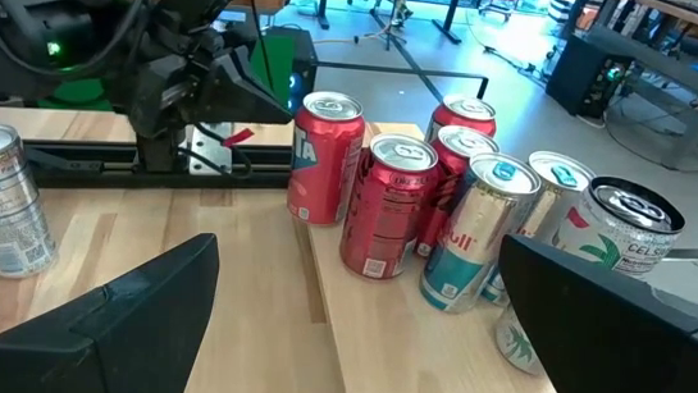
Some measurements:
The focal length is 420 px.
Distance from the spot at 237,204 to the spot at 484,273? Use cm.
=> Somewhere around 30 centimeters.
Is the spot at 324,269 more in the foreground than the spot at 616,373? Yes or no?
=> no
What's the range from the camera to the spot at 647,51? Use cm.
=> It's 282 centimeters away.
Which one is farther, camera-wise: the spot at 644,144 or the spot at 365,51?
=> The spot at 365,51 is deeper.
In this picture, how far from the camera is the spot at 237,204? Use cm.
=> I'd say 50 centimeters.
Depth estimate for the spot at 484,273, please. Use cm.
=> I'd estimate 34 centimeters.
